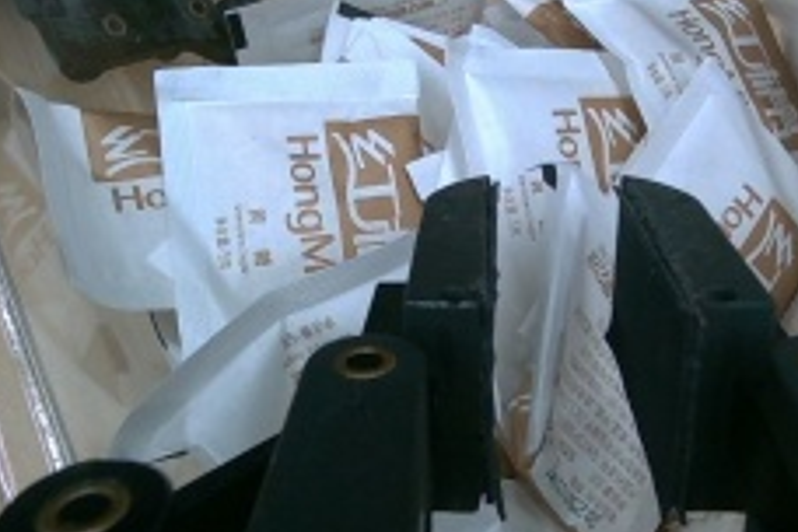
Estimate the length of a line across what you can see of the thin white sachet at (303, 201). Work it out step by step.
Physical size ~ 4.3 cm
Opposite edges: (173, 212), (413, 193)
Size in the image = sqrt((413 - 173)**2 + (212 - 193)**2) = 241 px
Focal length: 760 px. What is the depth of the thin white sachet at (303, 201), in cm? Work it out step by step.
Depth = focal length * physical size / size in the image = 760 * 4.3 / 241 = 13.6 cm
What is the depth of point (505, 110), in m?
0.15
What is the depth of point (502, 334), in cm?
12.7
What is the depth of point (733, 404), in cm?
7.6
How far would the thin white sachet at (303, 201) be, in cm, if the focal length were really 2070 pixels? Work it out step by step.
Depth = focal length * physical size / size in the image = 2070 * 4.3 / 241 = 36.9 cm
